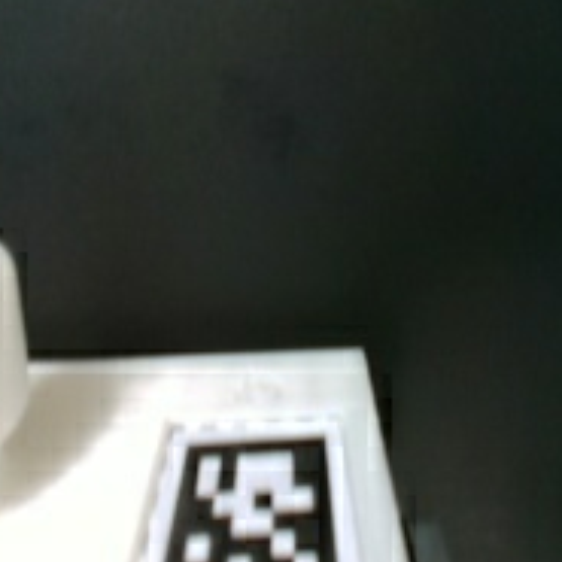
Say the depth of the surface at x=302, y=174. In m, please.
0.096 metres

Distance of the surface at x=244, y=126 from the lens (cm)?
9.4 centimetres

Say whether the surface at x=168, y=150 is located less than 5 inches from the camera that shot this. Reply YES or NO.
YES

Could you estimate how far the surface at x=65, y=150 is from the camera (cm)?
9.5 centimetres

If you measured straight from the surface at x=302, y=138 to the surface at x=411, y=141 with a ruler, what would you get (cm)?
2.2 centimetres

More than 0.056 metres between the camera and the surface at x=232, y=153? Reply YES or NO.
YES

